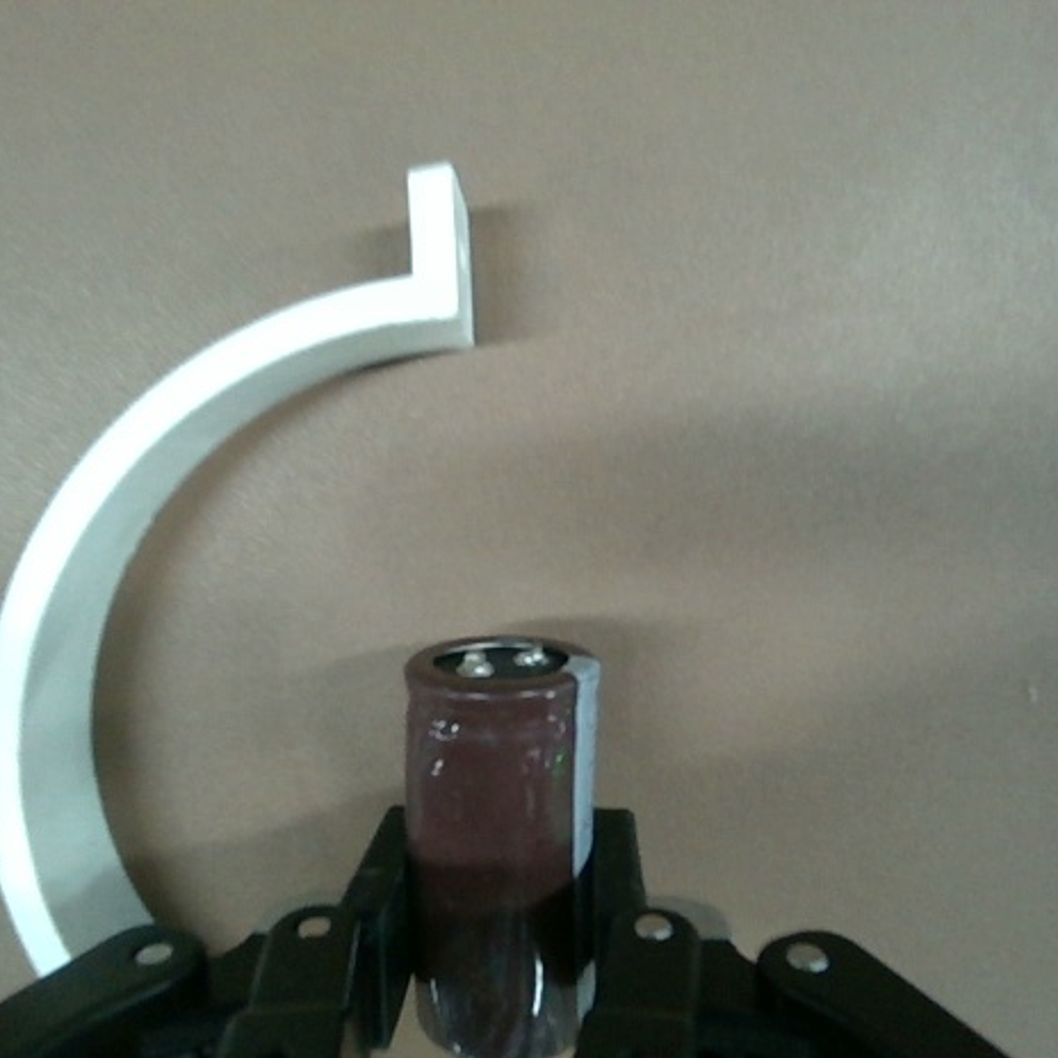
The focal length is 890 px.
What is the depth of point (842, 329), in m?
0.169
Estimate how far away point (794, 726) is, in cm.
17.6
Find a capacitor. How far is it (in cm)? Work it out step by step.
Pixel: (495, 858)
Edges: (409, 850), (591, 850)
Apparent size = 591 − 409 = 182 px
True size ≈ 2.7 cm
Depth = focal length × true size ÷ apparent size = 890 × 2.7 ÷ 182 = 13.2 cm
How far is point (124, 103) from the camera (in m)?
0.160
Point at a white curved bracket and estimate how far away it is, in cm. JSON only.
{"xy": [99, 619], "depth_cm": 16.3}
